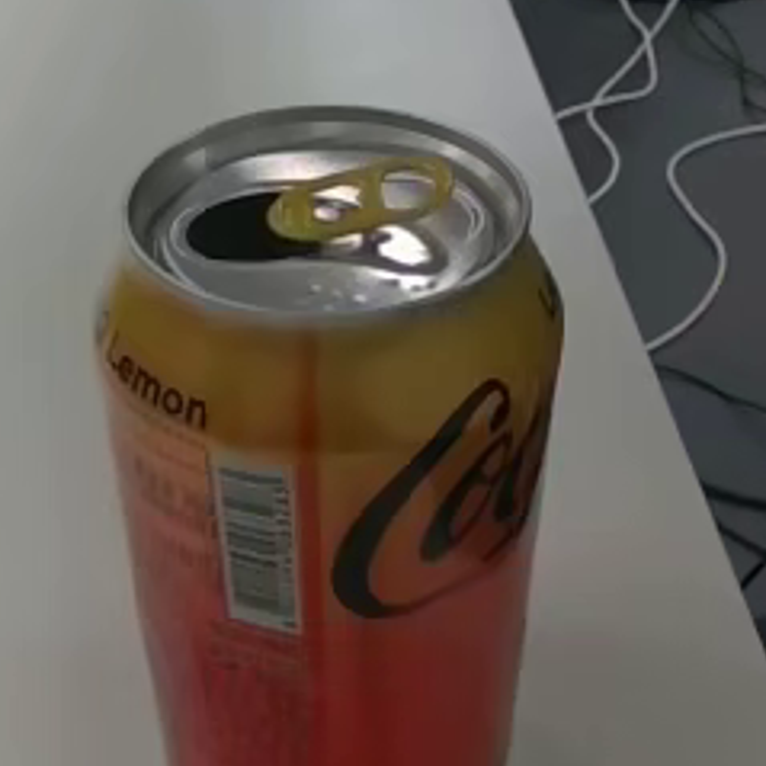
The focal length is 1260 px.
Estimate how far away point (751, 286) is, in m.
1.675
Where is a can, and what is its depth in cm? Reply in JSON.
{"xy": [328, 402], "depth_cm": 15.3}
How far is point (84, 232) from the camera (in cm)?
39.6
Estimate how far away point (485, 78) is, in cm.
48.0
